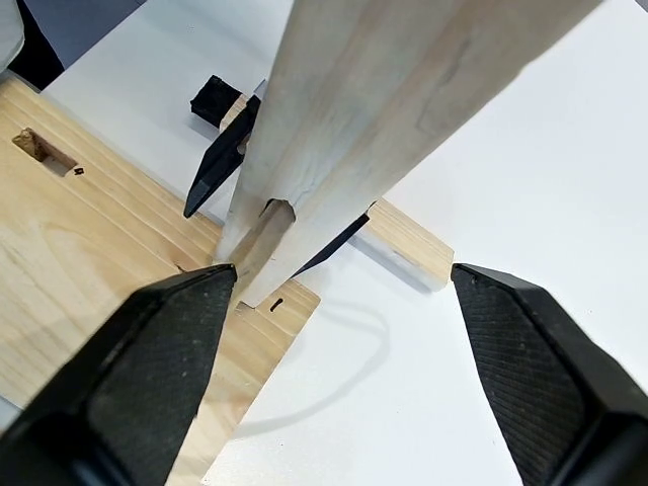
Let me know the depth of point (280, 122). [mm]
Answer:
80 mm
what depth is point (108, 195) at
[mm]
Answer:
198 mm
From the camera, how far is point (118, 183)? [mm]
Answer:
203 mm
depth of point (27, 292)
[mm]
Answer:
172 mm
What's the camera's distance to point (241, 87)? [mm]
Answer:
250 mm
Depth reading at point (317, 288)? [mm]
Answer:
230 mm
